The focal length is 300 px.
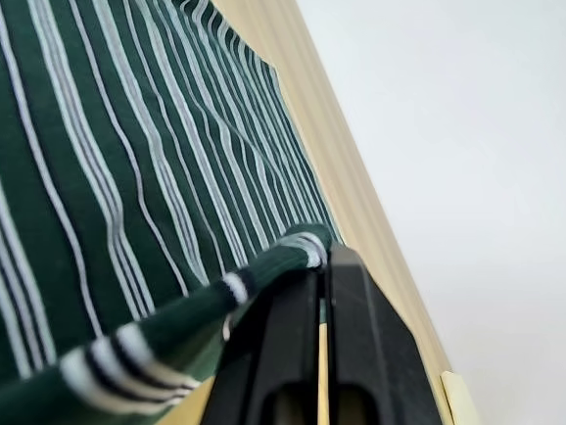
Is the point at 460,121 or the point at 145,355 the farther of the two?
the point at 460,121

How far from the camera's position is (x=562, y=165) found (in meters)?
0.52

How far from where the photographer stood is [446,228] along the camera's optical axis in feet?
1.99

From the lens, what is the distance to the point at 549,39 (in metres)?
0.51

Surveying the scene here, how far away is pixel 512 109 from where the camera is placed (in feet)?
1.80

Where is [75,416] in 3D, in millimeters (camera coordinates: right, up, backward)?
(-56, -56, -80)

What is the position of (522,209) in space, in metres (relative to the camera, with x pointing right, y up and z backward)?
(0.458, 0.007, -0.551)

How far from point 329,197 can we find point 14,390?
0.40 meters

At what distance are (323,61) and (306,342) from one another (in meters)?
0.74

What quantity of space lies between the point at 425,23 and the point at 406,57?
64 millimetres

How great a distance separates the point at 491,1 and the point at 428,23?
0.11 meters

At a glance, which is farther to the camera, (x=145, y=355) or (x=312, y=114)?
(x=312, y=114)

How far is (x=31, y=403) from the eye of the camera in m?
0.07

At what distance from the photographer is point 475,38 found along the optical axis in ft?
1.85

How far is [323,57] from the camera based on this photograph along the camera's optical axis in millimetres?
693

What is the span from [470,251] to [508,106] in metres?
0.28

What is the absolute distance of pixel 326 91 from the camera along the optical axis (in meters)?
0.64

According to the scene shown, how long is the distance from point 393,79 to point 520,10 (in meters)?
0.24

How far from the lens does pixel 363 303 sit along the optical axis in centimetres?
6.2

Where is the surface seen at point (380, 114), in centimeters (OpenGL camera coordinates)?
(21.1, 21.2, -64.8)

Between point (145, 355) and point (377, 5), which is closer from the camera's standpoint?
point (145, 355)
